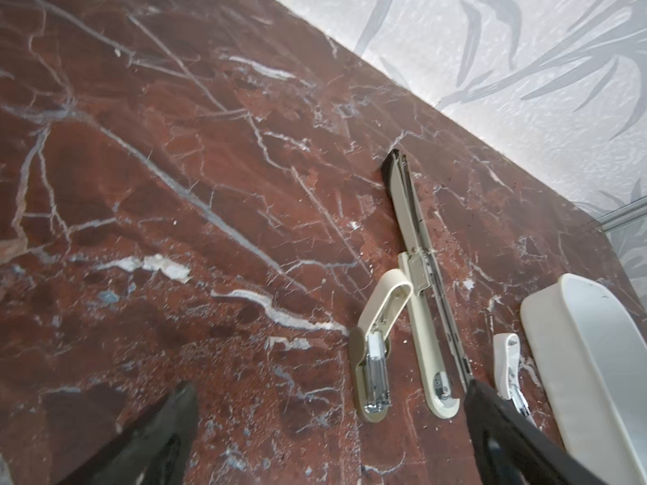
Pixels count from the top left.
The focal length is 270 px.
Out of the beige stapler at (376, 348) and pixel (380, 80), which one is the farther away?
pixel (380, 80)
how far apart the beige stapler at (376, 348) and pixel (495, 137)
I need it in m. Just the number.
0.617
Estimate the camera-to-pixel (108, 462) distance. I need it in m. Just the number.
0.063
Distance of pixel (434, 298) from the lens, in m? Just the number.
0.271
